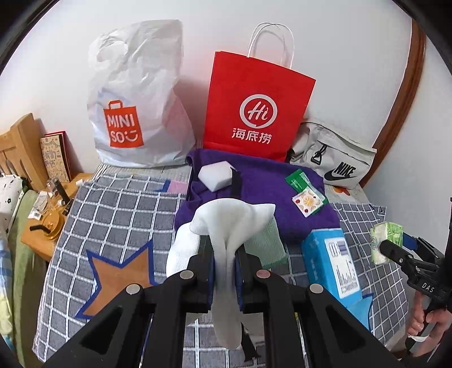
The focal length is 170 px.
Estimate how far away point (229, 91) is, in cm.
31.6
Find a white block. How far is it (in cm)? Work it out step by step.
Pixel: (215, 175)
Edge pixels: (201, 181), (231, 169)
Span in the image = √((231 − 201)² + (181 − 169)²) = 32 px
Physical span ≈ 7.1 cm
Depth = focal length × physical span / span in the image = 170 × 7.1 / 32 = 37.7 cm
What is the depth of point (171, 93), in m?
0.260
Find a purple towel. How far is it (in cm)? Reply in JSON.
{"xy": [264, 184], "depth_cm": 42.1}
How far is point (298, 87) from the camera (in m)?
0.300
